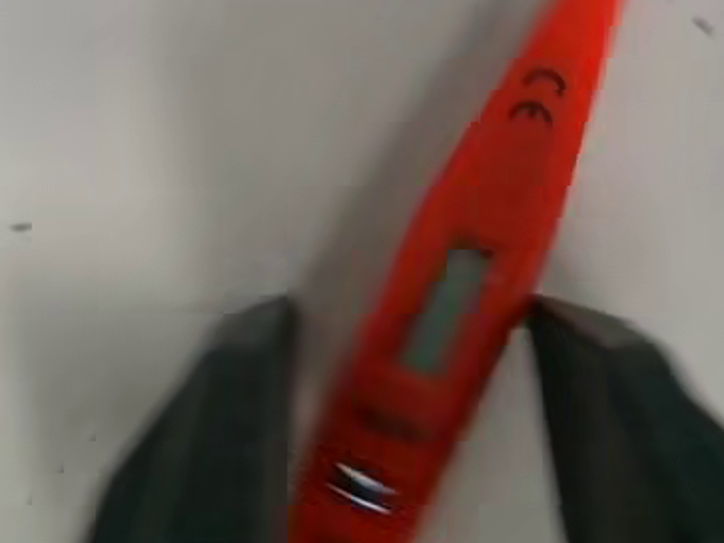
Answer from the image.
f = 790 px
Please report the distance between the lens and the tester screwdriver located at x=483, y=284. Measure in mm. about 101 mm
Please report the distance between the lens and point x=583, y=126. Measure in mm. about 98 mm
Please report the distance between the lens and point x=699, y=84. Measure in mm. about 104 mm
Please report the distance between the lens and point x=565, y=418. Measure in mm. about 95 mm
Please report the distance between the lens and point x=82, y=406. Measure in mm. about 97 mm
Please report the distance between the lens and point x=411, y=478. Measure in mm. about 92 mm
